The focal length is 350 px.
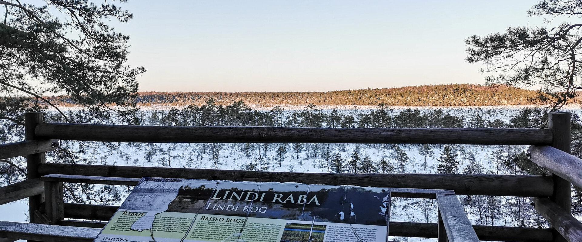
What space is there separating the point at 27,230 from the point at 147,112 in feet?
129

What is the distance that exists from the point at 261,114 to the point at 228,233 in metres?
26.7

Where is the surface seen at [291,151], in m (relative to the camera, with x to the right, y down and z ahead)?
(0.05, 2.22, 25.03)

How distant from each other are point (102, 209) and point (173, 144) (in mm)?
26635

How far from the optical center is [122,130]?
10.1 feet

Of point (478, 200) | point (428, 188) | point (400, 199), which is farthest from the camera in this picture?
point (400, 199)

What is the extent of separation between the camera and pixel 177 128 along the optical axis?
3.02m

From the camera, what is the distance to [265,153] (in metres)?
24.2

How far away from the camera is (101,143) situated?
67.7 ft

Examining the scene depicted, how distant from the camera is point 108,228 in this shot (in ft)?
5.40

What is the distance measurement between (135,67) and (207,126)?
17.3 feet

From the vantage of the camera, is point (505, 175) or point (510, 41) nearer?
point (505, 175)

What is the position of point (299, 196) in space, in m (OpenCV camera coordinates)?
(0.04, 0.38, 1.74)

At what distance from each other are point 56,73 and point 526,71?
28.1ft

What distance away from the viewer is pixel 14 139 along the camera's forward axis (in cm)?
739

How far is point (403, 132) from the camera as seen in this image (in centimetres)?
276

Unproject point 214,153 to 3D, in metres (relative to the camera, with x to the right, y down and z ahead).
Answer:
(-5.29, 2.27, 23.97)

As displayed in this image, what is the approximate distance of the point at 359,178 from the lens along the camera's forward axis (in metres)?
2.74

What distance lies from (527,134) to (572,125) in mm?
4255

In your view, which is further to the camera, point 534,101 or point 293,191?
point 534,101

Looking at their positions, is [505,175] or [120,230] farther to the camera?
[505,175]

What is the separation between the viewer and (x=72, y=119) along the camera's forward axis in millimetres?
7285

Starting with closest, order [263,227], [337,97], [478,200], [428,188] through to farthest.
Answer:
[263,227] → [428,188] → [478,200] → [337,97]
